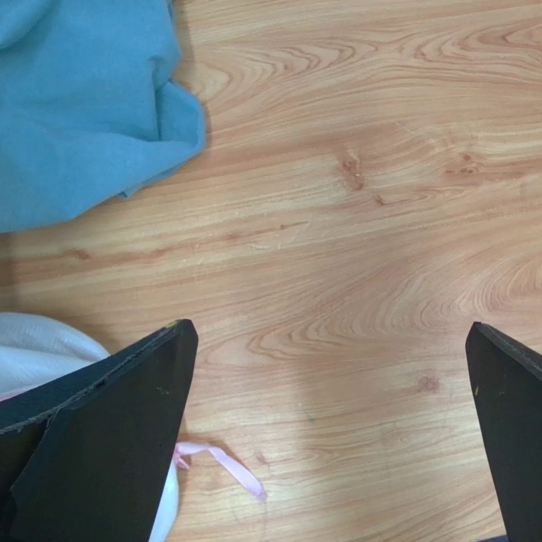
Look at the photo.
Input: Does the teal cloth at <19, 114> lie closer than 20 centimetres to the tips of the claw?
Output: No.
